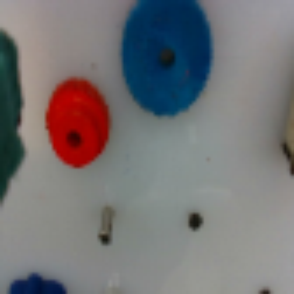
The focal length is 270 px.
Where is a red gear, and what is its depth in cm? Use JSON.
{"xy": [78, 120], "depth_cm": 27.2}
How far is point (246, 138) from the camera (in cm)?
30.3
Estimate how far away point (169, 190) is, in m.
0.331
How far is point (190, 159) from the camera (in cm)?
31.5
